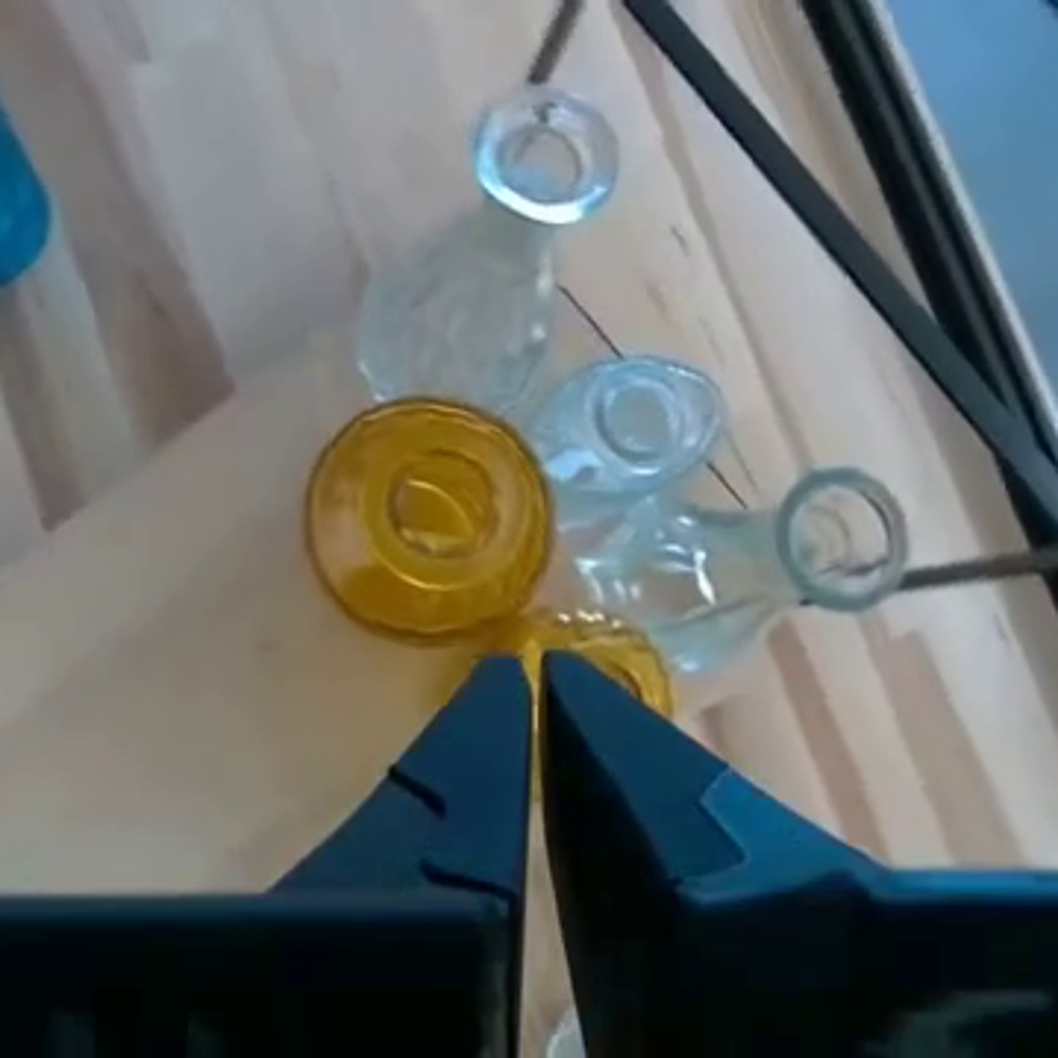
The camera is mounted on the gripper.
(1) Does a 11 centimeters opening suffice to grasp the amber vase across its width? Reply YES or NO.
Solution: YES.
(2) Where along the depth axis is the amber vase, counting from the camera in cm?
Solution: 25.7 centimeters.
